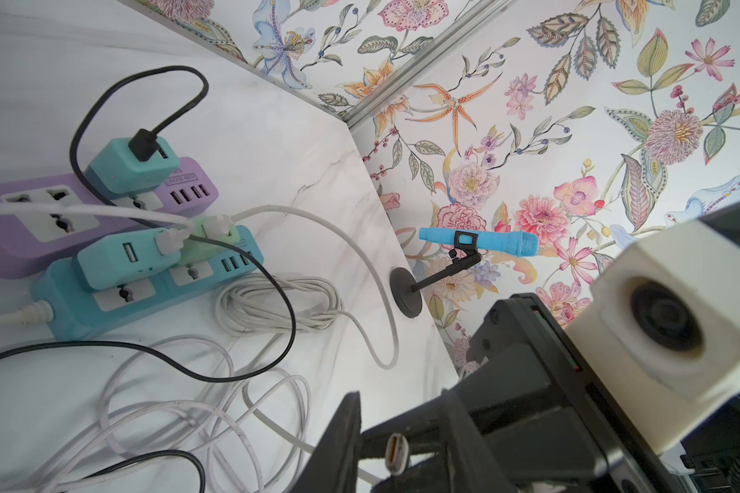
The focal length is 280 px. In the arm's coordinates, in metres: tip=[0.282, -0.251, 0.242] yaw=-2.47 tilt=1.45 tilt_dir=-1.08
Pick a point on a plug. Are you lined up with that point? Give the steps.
Plug: at (397, 453)
Where the gripper would land if lowered vertically: (402, 408)
Error right in the image ≈ 0.008 m
Error up in the image ≈ -0.009 m
Image right, in the arm's axes = (cos(yaw), sin(yaw)) = (cos(-2.47), sin(-2.47)) = (-0.783, -0.622)
Image up, in the arm's axes = (-sin(yaw), cos(yaw)) = (0.622, -0.783)
Move = error right * image right + error up * image up = 0.008 * (-0.783, -0.622) + (-0.009) * (0.622, -0.783) = (-0.012, 0.002) m
New position = tip + move = (0.282, -0.251) + (-0.012, 0.002) = (0.270, -0.249) m
Length of the move = sqrt((-0.012)^2 + 0.002^2) = 0.012 m
Lined up (within 0.02 m)? 0.012 < 0.02, so yes
